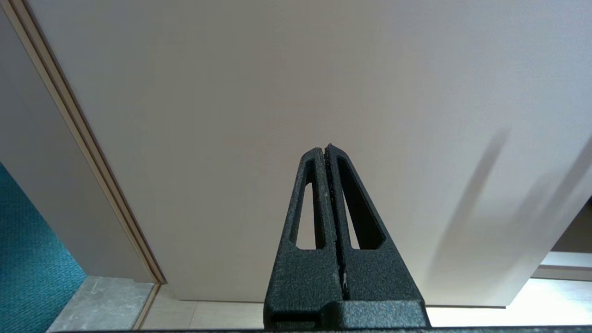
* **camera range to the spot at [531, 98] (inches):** 18.3
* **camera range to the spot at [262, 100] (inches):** 19.2
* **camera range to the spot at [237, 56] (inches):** 17.6
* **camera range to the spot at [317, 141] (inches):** 20.7
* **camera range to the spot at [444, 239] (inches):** 26.1
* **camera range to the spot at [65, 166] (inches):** 25.0
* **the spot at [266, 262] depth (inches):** 29.4
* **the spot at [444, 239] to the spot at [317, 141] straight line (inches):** 15.0
